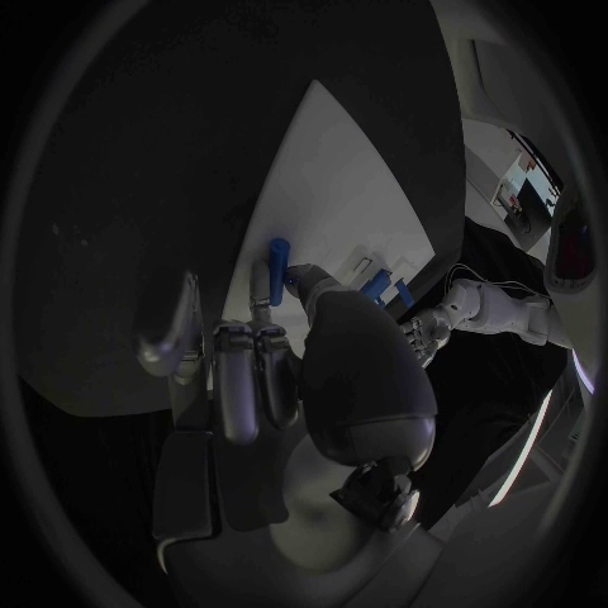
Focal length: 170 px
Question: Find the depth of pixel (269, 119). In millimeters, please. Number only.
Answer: 66

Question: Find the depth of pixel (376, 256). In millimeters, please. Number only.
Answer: 200

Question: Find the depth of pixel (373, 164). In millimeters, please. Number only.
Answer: 107

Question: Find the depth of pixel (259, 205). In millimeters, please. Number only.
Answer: 100

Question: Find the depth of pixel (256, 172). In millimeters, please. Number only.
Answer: 87

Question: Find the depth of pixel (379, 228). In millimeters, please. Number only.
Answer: 167

